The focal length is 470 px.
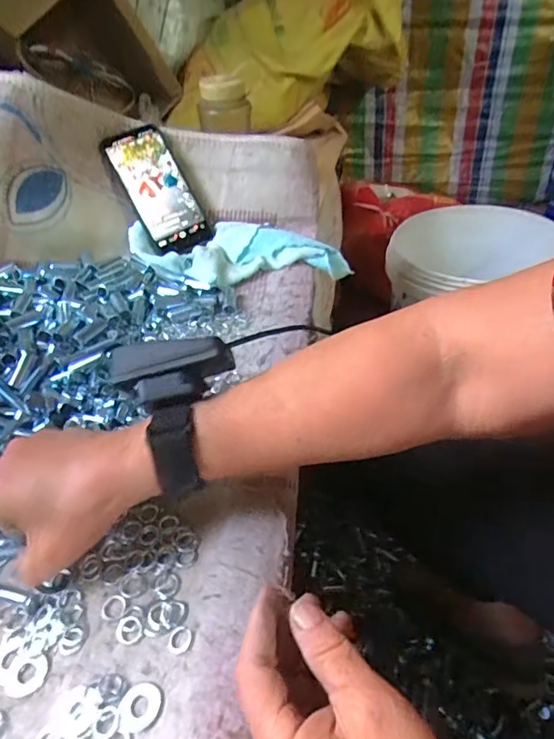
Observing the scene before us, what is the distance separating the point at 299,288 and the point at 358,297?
57.5 centimetres

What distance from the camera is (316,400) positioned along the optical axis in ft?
0.852

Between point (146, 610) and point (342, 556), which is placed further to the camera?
point (342, 556)

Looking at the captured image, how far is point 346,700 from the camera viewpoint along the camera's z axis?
195mm

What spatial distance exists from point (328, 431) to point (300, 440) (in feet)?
0.054

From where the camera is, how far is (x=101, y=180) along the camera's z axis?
1.848 ft

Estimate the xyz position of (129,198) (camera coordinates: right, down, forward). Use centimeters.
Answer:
(-17.5, -20.3, 56.3)

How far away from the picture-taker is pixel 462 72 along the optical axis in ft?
3.384

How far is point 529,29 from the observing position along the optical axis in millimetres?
898

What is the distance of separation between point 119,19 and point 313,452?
907 mm

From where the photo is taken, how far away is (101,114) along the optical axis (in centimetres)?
54.0

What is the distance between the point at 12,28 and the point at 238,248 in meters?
0.936

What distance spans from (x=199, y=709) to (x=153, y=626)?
55 millimetres

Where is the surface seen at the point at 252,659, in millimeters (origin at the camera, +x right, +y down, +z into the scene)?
(-11, 132, 216)

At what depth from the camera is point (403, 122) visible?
3.856 ft

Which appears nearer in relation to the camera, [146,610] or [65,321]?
[146,610]

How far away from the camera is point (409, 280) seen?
782 mm

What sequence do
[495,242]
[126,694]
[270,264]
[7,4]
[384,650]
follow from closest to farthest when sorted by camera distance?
[126,694], [270,264], [384,650], [495,242], [7,4]

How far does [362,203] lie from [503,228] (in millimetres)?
264

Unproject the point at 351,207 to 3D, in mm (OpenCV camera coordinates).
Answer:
(147, -321, 941)

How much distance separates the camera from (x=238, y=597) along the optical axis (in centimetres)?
27.3

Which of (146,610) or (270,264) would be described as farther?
(270,264)

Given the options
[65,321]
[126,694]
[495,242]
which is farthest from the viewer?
[495,242]
